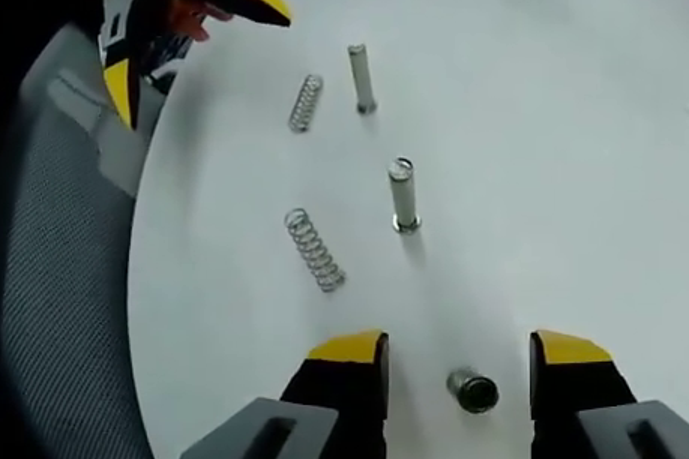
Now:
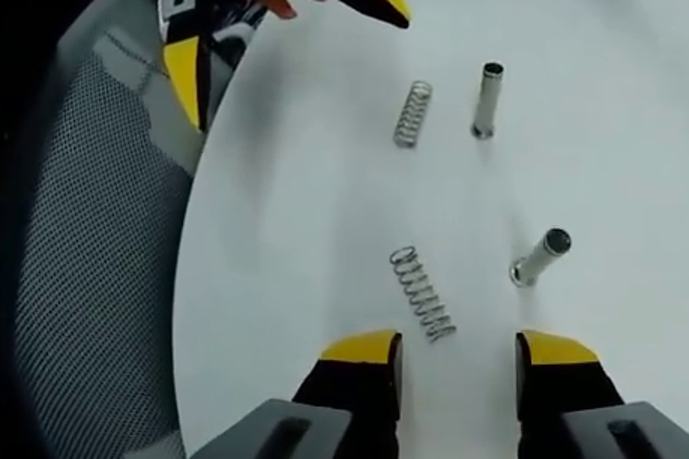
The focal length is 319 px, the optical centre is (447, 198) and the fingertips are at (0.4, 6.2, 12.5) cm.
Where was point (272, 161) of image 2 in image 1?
[199, 168]
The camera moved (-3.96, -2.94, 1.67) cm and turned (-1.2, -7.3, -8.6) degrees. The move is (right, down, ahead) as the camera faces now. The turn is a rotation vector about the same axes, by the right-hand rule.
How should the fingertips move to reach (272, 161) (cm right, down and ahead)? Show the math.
In image 1: (199, 168)
Lens distortion: too large to triangulate
Depth ≈ 20.2 cm
Right of the camera ≈ -12.5 cm
Down from the camera ≈ -2.6 cm
Offset = (right, down, depth) - fingertips = (-12.5, -2.6, 20.2) - (0.4, 6.2, 12.5) = (-12.9, -8.8, 7.7) cm
Would the fingertips close on that exact spot? no
